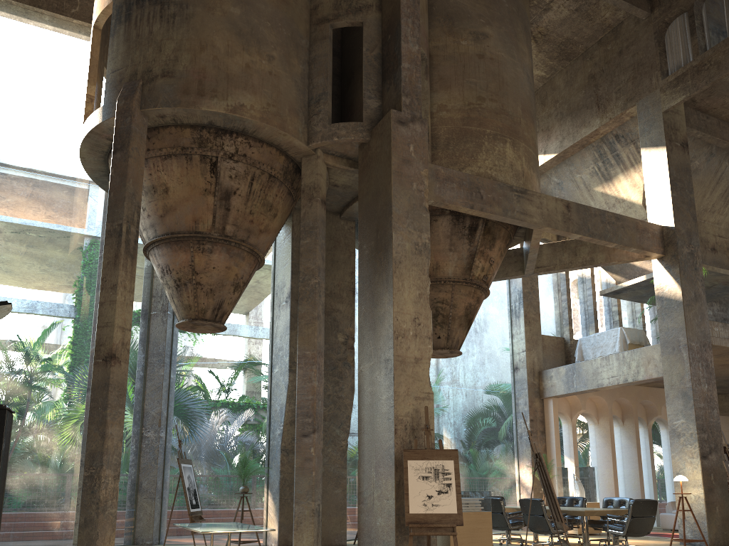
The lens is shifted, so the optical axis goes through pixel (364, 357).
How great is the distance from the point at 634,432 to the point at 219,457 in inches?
1256

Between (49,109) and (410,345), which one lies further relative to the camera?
(49,109)

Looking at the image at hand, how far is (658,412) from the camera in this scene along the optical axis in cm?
1764

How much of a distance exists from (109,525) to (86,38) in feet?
137

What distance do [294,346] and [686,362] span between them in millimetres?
7543

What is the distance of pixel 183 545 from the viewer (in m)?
11.7

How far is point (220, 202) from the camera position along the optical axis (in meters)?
9.64

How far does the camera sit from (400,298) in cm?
859

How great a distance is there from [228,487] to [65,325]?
24.2 metres

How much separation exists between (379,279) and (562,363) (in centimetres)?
955

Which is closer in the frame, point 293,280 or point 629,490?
point 293,280

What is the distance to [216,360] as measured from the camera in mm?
52084

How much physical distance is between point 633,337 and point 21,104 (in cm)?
2421

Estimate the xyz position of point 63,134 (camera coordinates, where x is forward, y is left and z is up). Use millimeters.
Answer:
(25345, 12185, 9066)

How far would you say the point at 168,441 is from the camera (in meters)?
38.2

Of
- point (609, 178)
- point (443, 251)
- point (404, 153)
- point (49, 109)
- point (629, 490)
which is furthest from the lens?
point (49, 109)

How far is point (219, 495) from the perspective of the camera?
40.4 meters

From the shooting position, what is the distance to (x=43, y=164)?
24818mm

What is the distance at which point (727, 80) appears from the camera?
512 inches

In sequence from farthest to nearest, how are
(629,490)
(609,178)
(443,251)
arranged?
(629,490)
(609,178)
(443,251)

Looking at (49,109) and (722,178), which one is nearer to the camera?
(722,178)

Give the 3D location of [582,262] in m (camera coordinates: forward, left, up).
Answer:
(13.38, -4.67, 2.03)

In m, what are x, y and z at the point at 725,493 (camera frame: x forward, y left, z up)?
(11.79, -6.79, -2.56)
